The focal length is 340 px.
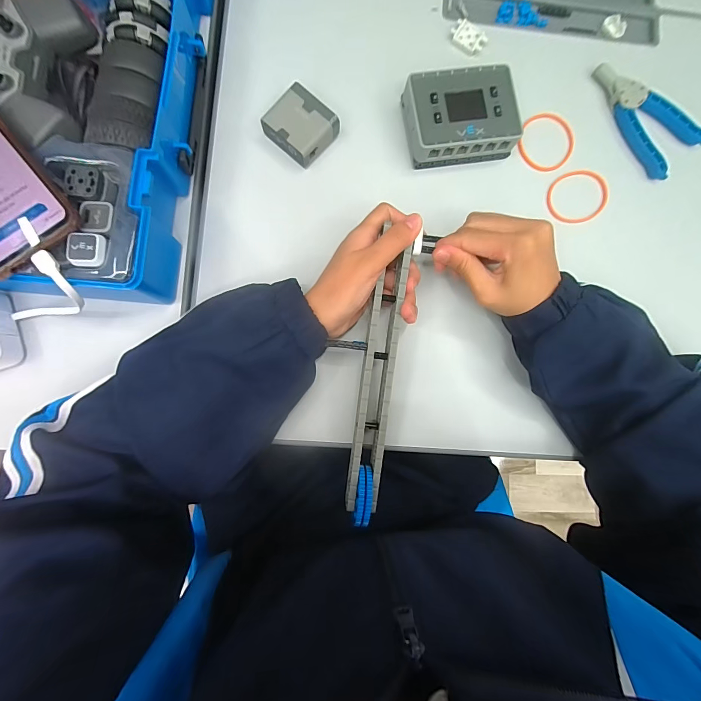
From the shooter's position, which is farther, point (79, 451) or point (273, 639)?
point (79, 451)

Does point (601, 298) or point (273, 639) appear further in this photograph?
point (601, 298)

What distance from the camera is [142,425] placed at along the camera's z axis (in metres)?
0.245

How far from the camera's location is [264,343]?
0.254 m

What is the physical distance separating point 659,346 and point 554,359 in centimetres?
9.6

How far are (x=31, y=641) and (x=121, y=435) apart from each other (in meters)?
0.112

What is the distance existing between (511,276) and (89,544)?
0.338 meters

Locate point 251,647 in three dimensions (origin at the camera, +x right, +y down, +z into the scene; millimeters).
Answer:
(-50, 151, 172)

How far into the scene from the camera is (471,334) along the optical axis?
1.086ft

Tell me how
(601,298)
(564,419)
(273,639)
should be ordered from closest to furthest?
(273,639) → (601,298) → (564,419)

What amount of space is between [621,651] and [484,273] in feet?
0.821

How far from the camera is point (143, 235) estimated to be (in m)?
0.254

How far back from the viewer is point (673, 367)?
0.929 ft

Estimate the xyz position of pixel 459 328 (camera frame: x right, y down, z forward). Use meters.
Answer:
(0.106, -0.021, 0.332)

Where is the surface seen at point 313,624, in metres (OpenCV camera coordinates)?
(-0.020, 0.148, 0.184)

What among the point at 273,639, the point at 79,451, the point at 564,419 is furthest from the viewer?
the point at 564,419

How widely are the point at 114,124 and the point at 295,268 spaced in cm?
17.1

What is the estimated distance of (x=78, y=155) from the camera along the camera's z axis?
0.265 meters

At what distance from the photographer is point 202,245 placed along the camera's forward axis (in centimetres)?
32.4

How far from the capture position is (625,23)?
0.364 metres

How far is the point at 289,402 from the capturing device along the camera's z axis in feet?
0.951

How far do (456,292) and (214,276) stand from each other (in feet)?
0.772

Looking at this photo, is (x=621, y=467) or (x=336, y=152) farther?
(x=336, y=152)
